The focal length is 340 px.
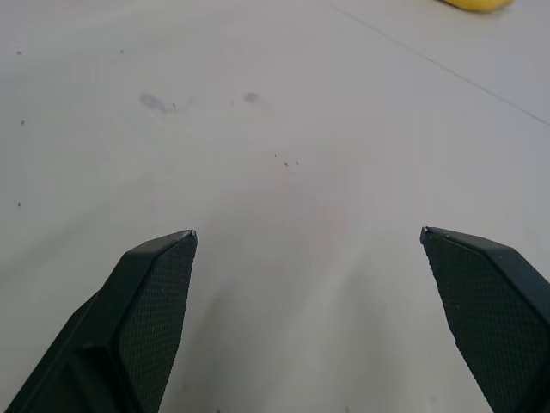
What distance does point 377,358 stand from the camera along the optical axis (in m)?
0.122

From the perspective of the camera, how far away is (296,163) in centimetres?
17.8

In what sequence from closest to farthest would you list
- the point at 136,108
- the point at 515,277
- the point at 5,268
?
the point at 515,277
the point at 5,268
the point at 136,108

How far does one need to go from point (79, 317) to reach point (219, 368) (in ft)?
0.186

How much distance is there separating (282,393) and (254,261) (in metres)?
0.049

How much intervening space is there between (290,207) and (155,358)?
0.099m

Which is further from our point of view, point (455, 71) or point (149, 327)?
point (455, 71)

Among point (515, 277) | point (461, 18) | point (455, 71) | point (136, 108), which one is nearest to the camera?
point (515, 277)

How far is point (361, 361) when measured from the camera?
0.398 ft

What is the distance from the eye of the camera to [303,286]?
136 millimetres

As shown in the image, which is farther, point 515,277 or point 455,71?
point 455,71

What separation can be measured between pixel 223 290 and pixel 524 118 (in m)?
0.258

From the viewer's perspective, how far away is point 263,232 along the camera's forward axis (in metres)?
0.147

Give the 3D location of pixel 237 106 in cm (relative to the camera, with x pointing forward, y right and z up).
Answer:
(19.6, -2.3, 5.8)

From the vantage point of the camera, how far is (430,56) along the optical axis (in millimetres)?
276

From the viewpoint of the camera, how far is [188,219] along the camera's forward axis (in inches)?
5.61

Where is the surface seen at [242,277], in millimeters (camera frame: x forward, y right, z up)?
(133, -13, -28)

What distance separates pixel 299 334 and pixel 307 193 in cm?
6.9

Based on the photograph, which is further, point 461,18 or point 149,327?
point 461,18

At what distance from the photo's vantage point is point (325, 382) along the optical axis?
0.117 m

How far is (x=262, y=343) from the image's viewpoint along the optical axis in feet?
0.394

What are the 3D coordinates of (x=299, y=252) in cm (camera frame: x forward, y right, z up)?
(14.5, 1.0, -2.0)

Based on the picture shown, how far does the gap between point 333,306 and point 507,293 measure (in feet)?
0.247
